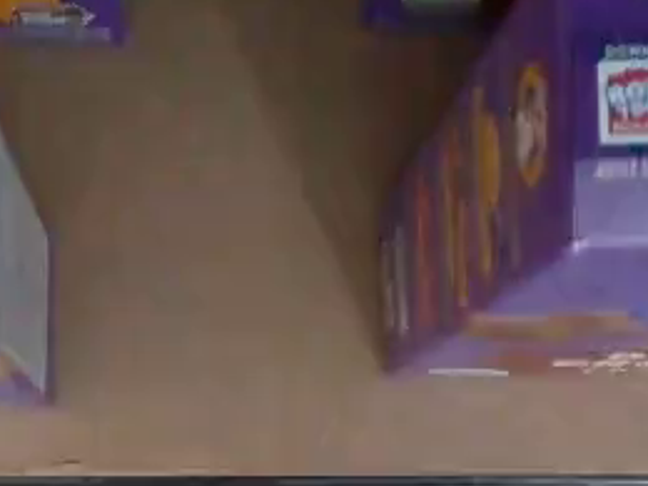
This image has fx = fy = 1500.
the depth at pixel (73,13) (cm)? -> 40.4
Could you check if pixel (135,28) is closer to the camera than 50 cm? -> Yes
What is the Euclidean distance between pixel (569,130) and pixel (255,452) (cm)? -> 20.8
